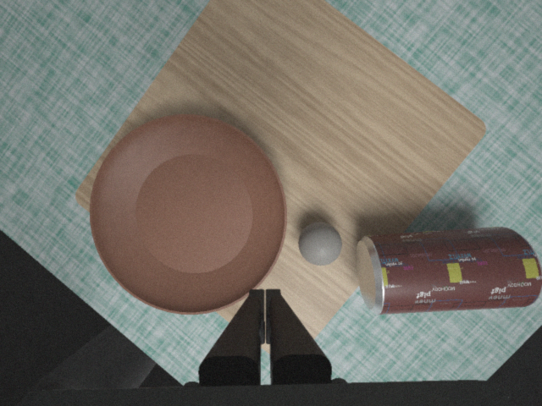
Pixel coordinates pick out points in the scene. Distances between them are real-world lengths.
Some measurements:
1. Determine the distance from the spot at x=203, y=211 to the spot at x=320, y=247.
12.2 cm
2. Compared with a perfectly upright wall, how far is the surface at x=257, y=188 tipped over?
65 degrees
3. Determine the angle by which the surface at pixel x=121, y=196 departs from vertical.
64 degrees
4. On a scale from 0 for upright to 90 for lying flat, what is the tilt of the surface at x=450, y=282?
88 degrees
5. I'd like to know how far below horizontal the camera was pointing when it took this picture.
85 degrees
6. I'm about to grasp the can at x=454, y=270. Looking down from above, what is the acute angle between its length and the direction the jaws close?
4 degrees
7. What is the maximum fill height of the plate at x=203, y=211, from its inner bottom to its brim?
1.9 cm
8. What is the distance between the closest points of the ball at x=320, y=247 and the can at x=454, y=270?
1.5 cm
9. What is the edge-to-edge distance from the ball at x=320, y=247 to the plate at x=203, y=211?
1.3 cm
